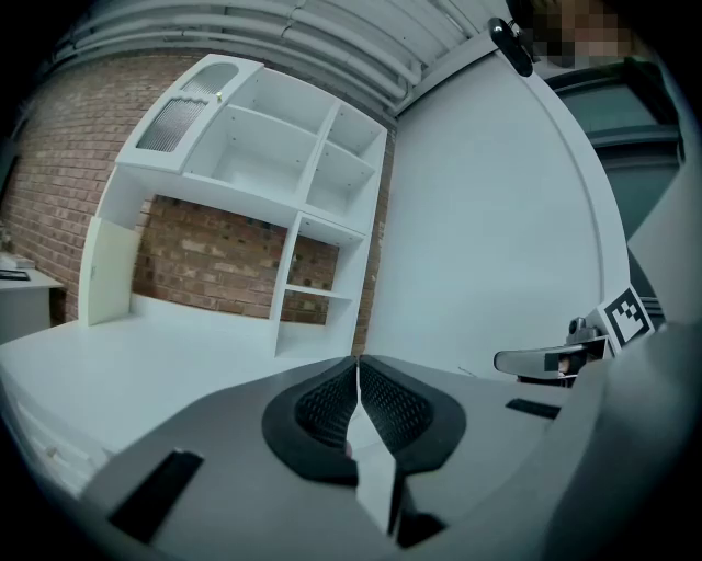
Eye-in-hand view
what is distance of pixel (369,316) to the camera
Use millimeters. A rough figure will do. 1025
what is distance of pixel (290,336) to the camera
Use millimeters. A rough figure will do. 672
what is distance of pixel (253,334) to the camera
Use millimeters. A rough figure will do. 611
what is distance of pixel (373,175) to the camera
Use millimeters. A rough figure will do. 675
